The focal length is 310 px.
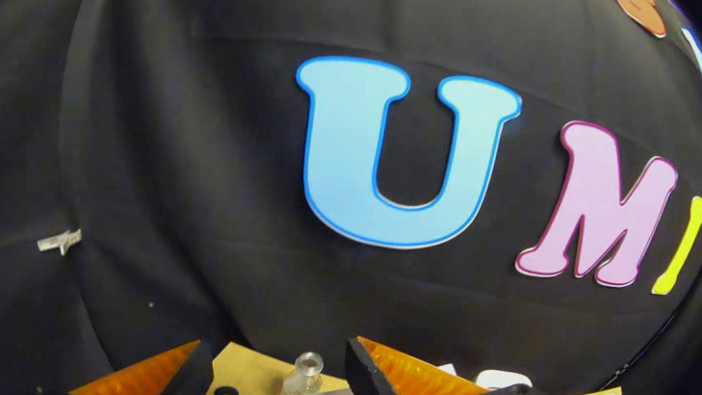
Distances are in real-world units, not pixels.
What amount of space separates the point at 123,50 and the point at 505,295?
33.31 inches

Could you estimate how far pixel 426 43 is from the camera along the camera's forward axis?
0.372 m

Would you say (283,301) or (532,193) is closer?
(532,193)

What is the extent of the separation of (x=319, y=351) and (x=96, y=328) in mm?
567

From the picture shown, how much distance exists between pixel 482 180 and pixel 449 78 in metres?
0.166

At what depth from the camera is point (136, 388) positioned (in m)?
0.075

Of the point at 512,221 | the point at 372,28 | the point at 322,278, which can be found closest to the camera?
the point at 372,28

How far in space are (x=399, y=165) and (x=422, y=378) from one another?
34.9 cm

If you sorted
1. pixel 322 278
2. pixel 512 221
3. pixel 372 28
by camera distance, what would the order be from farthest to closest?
pixel 322 278, pixel 512 221, pixel 372 28

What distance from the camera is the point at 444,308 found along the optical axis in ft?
1.553

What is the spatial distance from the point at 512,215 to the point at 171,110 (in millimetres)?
573

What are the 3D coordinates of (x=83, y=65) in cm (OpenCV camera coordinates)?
(-51.7, -32.3, 39.0)

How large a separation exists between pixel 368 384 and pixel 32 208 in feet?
2.265

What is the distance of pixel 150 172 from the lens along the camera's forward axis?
18.33 inches

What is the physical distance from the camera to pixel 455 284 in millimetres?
462

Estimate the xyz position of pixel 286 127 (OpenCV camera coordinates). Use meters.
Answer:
(-0.091, -0.117, 0.434)

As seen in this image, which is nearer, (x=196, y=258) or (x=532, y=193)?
(x=532, y=193)

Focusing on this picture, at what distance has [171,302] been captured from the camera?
54.7cm

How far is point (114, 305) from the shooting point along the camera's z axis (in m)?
0.524

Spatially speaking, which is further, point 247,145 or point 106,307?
point 106,307

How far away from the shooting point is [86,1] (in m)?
0.338

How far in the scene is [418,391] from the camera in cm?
9.8

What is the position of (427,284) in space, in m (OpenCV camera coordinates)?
(0.128, 0.155, 0.468)
